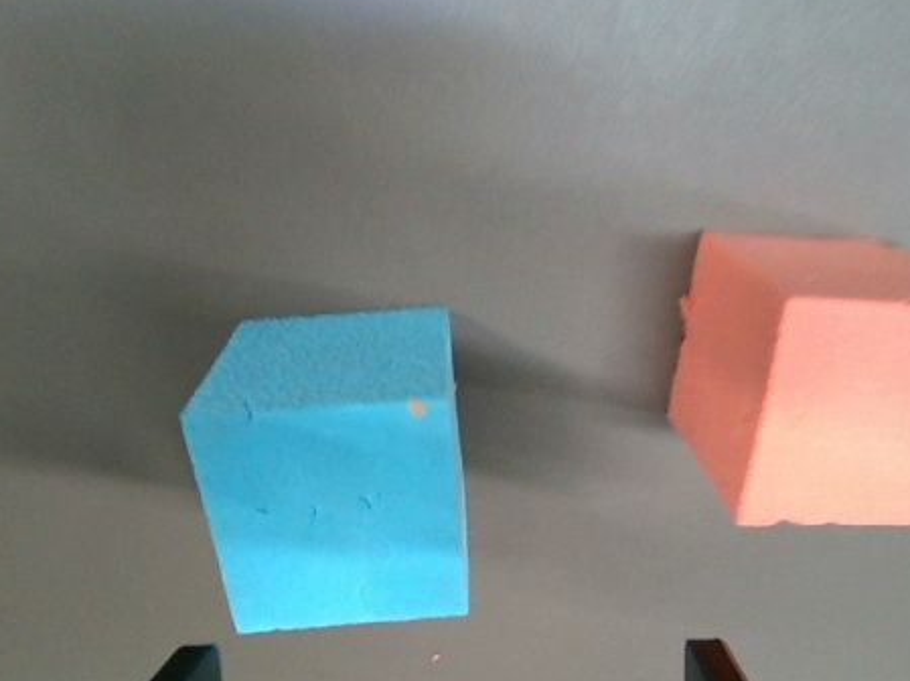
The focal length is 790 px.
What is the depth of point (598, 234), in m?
0.216
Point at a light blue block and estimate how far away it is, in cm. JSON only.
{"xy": [321, 424], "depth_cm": 17.0}
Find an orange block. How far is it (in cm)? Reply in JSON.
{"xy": [852, 373], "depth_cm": 17.3}
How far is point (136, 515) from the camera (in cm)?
24.1
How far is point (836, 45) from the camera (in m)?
0.201
